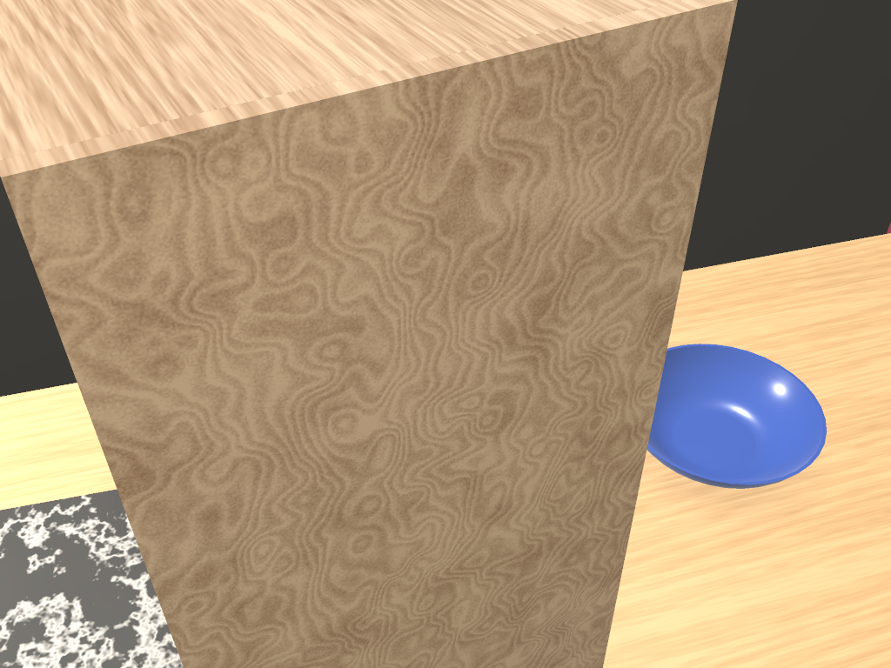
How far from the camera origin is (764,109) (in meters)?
1.19

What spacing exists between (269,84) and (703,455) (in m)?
0.66

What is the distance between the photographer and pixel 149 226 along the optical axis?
256 mm

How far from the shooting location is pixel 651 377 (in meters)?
0.44

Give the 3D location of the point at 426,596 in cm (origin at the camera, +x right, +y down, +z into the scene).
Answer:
(-0.9, 13.1, 44.7)

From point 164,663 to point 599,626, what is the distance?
33.5 centimetres

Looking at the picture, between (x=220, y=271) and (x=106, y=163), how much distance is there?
5.1 cm

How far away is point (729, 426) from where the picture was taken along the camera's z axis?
85.9 cm

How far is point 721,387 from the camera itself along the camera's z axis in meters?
0.89

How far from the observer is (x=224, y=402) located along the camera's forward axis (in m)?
0.31

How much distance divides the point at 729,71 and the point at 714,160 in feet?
0.42

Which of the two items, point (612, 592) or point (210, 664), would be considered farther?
point (612, 592)

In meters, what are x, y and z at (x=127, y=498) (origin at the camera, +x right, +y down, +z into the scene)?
(-0.111, 0.057, 0.311)

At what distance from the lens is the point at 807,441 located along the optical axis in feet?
2.66

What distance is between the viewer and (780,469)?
80.1 centimetres

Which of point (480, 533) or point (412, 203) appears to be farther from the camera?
point (480, 533)
